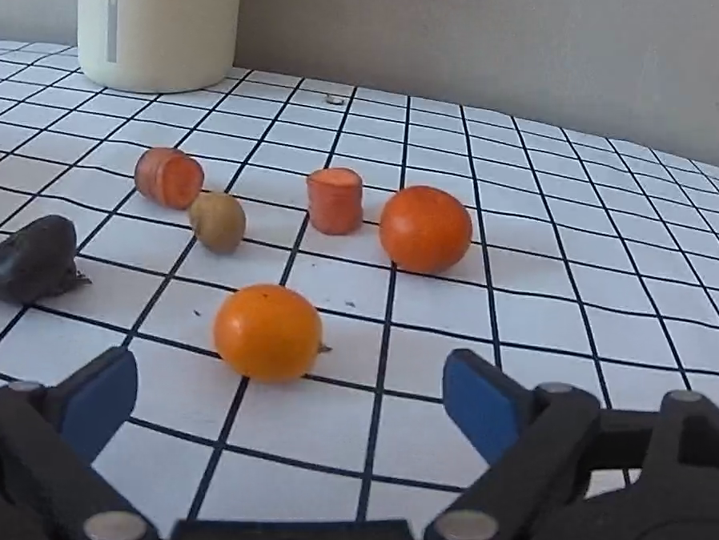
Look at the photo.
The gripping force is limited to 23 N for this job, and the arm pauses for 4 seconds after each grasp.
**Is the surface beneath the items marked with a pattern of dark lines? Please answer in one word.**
Yes

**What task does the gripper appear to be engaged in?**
Picking up produce

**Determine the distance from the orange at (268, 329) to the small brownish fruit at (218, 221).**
0.082 metres

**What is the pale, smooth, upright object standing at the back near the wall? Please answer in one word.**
Container

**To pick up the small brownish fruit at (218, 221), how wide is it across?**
0.029 metres

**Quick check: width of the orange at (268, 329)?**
0.038 metres

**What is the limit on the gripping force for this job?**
The gripping force is limited to 23 N.

